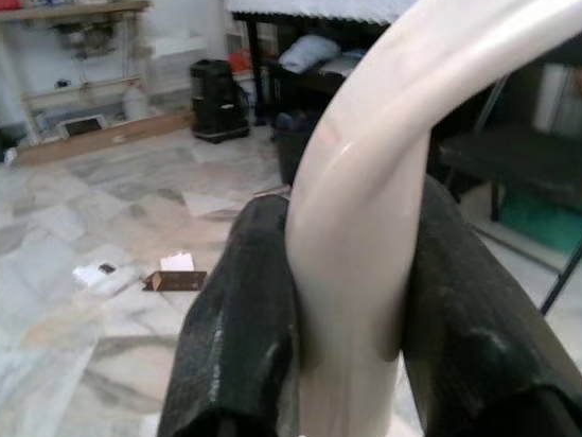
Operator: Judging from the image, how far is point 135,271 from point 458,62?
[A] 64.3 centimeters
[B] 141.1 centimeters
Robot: [B]
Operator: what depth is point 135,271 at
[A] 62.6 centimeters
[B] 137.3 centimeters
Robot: [B]
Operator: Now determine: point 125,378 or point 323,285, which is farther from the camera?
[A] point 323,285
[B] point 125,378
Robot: [B]
